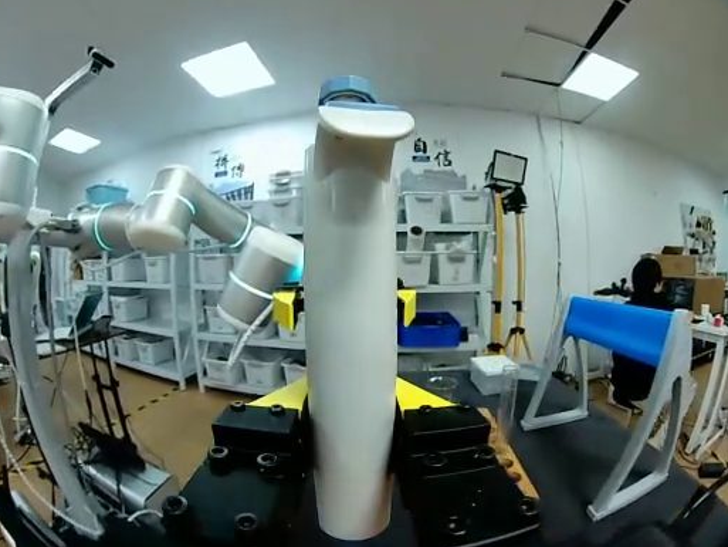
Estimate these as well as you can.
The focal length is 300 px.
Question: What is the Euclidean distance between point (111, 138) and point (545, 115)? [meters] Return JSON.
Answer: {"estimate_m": 4.89}

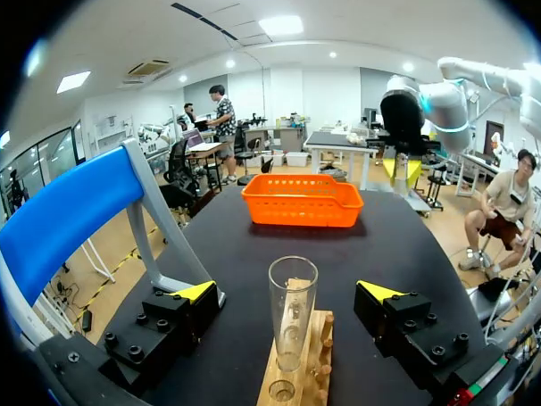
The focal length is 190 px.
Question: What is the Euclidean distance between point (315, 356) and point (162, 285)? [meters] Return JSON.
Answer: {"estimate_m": 0.29}

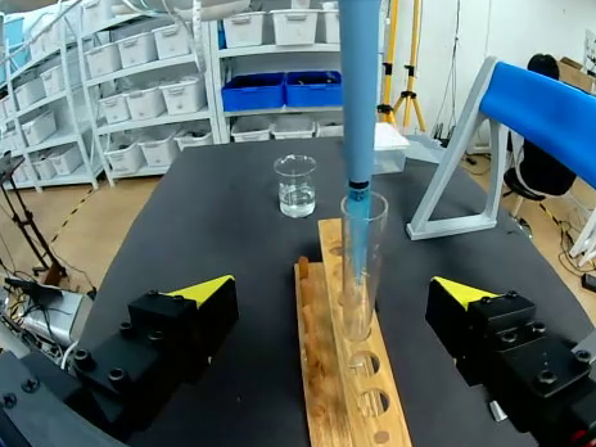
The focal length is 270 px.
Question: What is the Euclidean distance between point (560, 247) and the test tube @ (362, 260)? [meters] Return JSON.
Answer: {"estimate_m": 2.00}

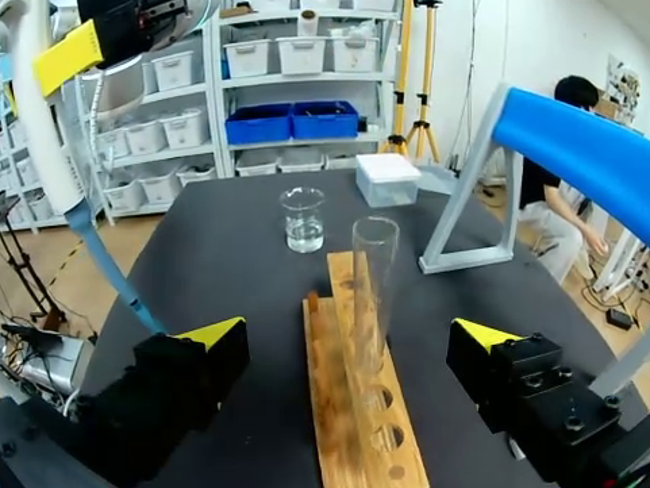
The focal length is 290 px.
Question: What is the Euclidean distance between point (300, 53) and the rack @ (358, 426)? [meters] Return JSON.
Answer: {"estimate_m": 1.71}

